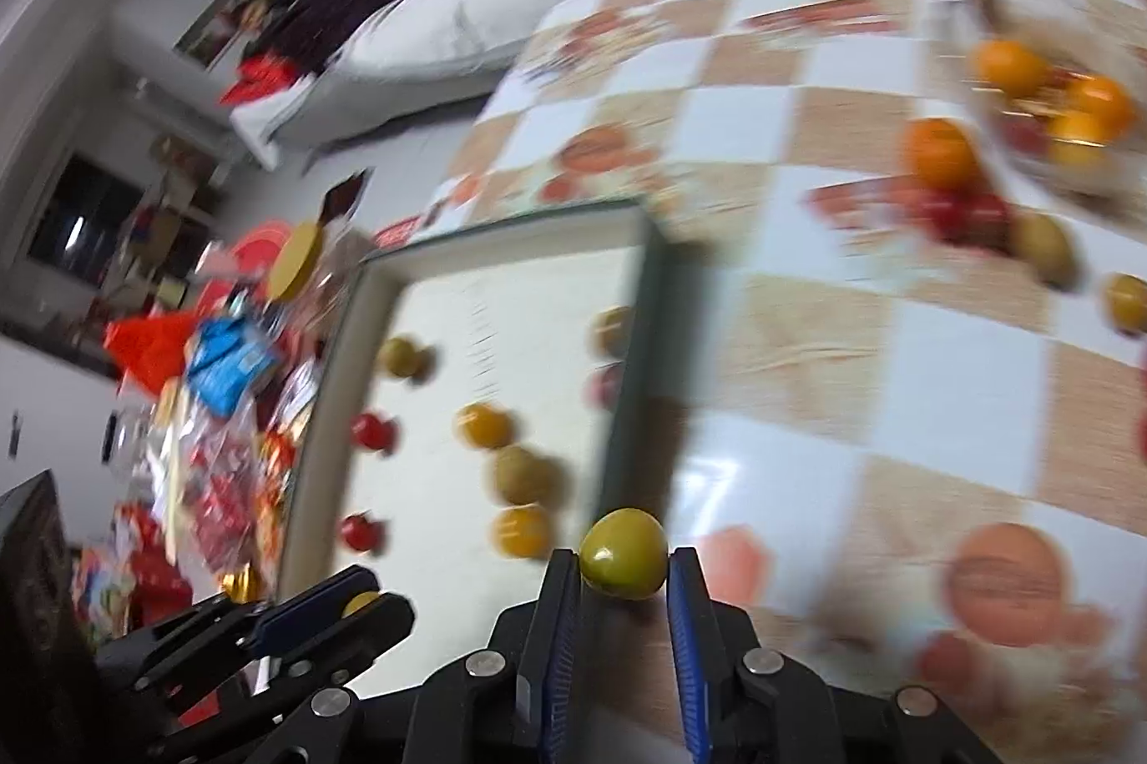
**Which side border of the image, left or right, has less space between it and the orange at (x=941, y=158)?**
right

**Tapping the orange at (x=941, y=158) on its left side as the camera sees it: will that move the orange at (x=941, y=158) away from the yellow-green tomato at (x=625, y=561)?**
yes

